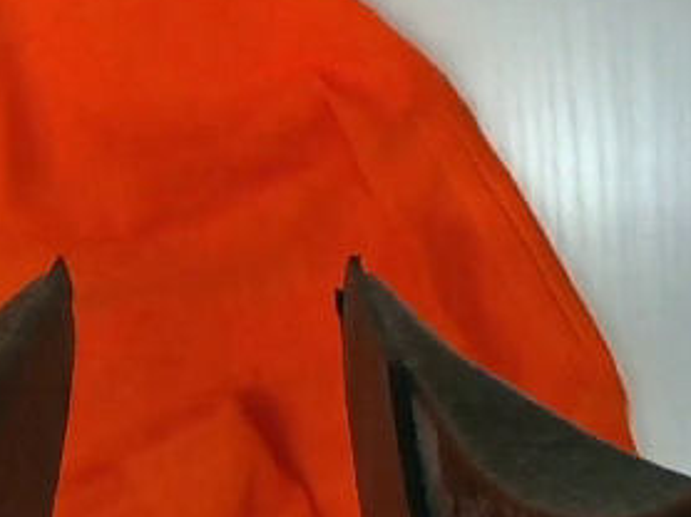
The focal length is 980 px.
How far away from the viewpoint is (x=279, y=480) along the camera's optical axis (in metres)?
0.28

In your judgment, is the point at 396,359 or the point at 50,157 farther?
the point at 50,157

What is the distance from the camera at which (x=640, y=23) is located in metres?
0.27

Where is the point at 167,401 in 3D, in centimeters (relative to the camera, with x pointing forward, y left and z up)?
(28.4, 5.2, -4.1)

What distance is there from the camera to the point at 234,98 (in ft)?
0.91

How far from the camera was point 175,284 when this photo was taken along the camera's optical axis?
0.924 ft

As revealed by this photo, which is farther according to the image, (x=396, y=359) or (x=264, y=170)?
(x=264, y=170)

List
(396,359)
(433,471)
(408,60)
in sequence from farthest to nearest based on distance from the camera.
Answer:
(408,60)
(396,359)
(433,471)

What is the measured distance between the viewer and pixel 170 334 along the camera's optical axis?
28.3 centimetres

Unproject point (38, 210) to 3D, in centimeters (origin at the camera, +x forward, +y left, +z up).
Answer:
(28.1, 9.1, 1.4)

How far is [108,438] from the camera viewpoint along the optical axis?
286 mm

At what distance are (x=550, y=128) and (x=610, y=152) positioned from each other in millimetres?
17

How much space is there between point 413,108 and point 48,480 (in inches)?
6.77

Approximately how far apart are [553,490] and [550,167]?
0.697 feet

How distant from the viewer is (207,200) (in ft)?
0.92

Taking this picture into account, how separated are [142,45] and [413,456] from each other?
21.4 cm

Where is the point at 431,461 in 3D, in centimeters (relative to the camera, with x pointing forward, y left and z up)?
(8.5, -0.7, -1.7)

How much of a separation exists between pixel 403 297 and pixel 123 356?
0.273ft

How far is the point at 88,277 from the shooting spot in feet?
0.93

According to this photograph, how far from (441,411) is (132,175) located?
7.95 inches

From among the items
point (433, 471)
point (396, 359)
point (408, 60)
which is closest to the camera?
point (433, 471)

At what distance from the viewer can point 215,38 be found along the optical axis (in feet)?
0.91

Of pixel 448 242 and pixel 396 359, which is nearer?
pixel 396 359
